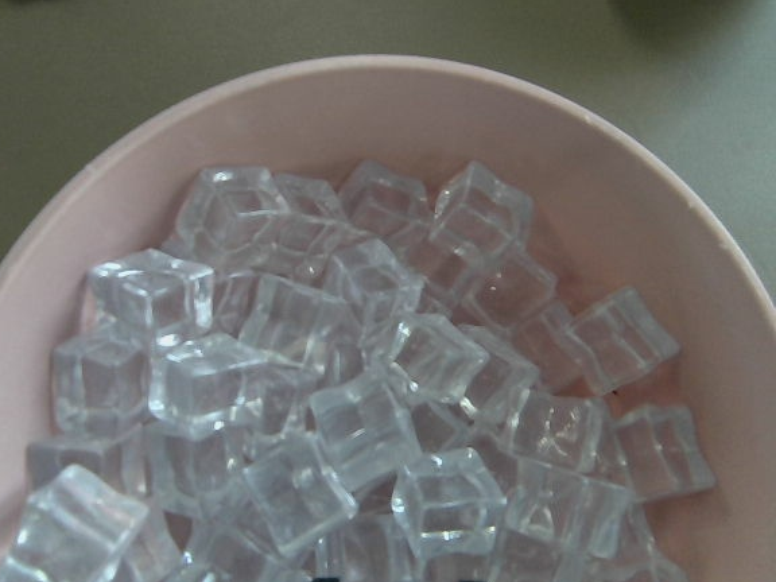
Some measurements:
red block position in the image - red block not found
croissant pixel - croissant not visible
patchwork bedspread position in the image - patchwork bedspread not visible
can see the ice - yes
